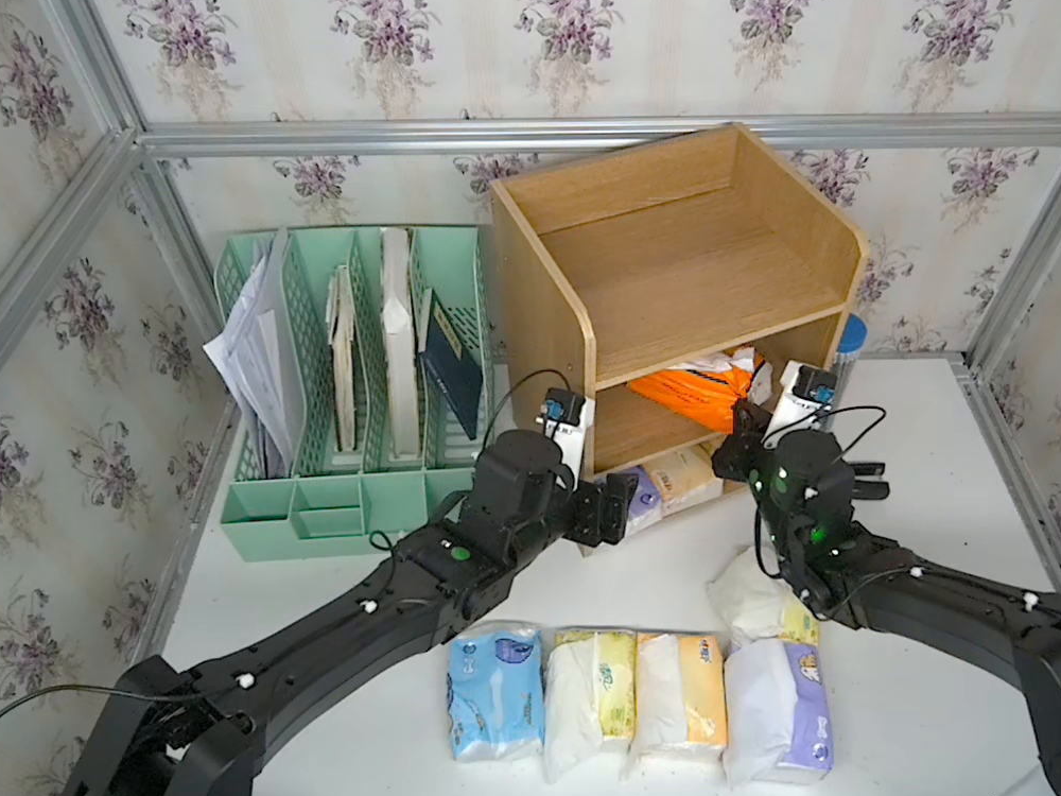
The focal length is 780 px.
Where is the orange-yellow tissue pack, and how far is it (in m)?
(678, 680), 0.841 m
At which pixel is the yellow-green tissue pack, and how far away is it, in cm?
(587, 673), 84.7 cm
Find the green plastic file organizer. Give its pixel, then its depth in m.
(342, 355), 0.972 m
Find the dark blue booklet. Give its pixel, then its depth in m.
(451, 374), 1.041 m
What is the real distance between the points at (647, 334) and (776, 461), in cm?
20.7
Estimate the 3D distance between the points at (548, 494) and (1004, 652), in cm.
34.8
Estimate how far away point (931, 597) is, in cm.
57.7
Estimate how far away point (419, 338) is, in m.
1.006
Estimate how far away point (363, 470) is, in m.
0.992
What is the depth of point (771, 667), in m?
0.829
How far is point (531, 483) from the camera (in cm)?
62.3
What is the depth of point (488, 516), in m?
0.626
